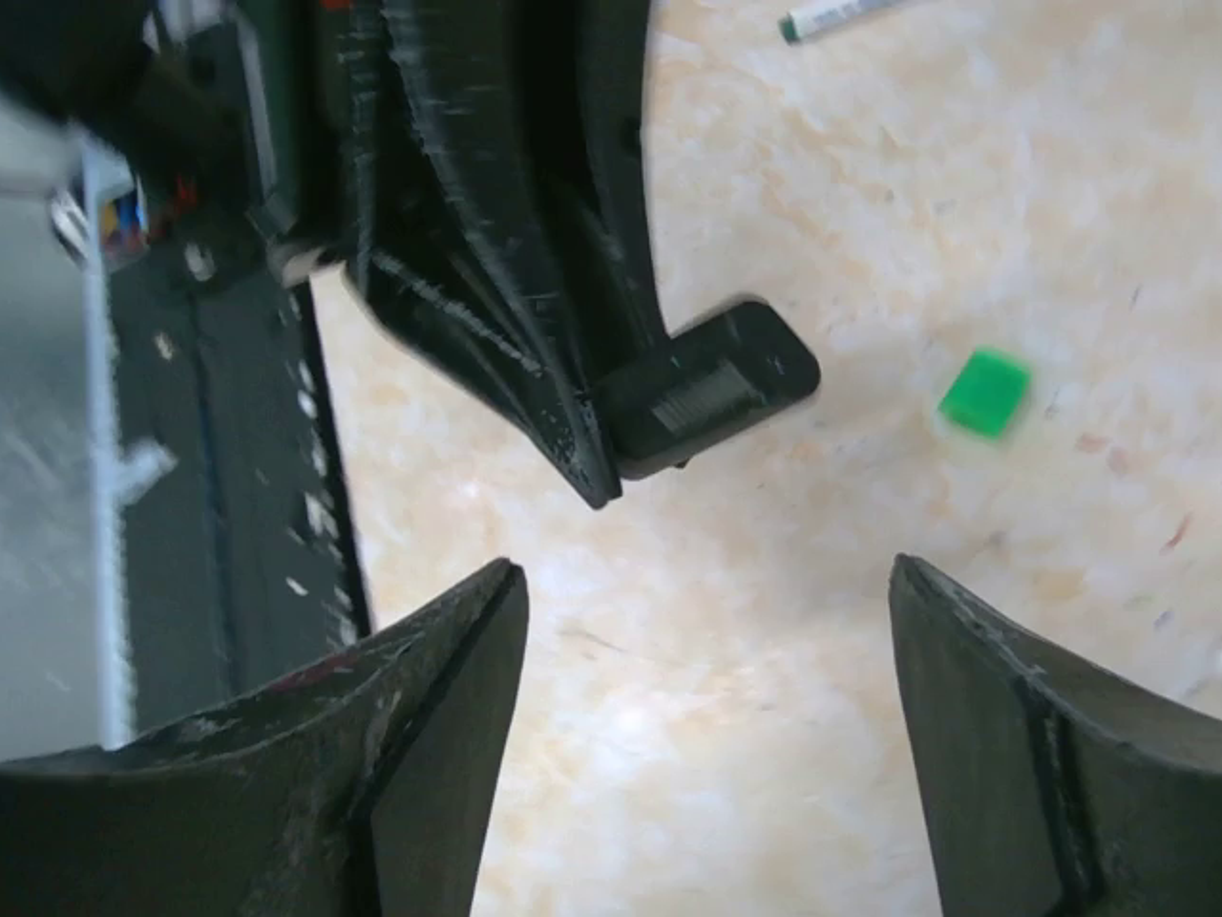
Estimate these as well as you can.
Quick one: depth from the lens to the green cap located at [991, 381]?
About 0.331 metres.
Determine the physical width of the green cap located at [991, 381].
About 0.025 metres.
